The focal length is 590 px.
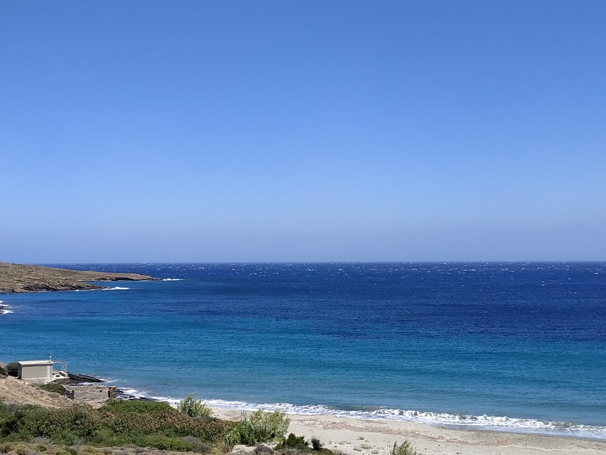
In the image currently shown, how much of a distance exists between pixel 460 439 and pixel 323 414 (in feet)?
25.9

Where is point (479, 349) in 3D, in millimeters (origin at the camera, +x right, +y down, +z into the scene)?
(15321, 10857, 52471)

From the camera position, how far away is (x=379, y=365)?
45.8m

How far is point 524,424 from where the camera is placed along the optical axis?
31.5 m

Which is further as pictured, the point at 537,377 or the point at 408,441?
the point at 537,377

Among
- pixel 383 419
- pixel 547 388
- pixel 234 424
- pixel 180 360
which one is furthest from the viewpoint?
pixel 180 360

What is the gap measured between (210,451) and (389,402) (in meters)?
17.8

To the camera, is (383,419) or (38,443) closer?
(38,443)

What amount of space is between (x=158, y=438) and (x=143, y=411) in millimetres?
5964

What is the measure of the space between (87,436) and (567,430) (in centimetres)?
2342

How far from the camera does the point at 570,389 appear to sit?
126ft

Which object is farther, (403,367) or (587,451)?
(403,367)

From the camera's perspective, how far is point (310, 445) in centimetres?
2516

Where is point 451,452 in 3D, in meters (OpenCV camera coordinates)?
(6.34, 9.78, 25.63)

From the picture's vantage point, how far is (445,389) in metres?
38.5

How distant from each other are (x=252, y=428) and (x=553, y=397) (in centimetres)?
2132

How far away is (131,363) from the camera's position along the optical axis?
46840 mm

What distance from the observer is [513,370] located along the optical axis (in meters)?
43.6

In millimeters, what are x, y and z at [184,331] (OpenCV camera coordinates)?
(-13540, 11977, 65761)

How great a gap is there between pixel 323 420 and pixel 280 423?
296 inches

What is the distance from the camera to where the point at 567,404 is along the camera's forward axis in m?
34.8

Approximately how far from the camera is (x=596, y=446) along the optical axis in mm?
27505

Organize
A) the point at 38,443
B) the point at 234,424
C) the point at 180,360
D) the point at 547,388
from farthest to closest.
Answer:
the point at 180,360, the point at 547,388, the point at 234,424, the point at 38,443
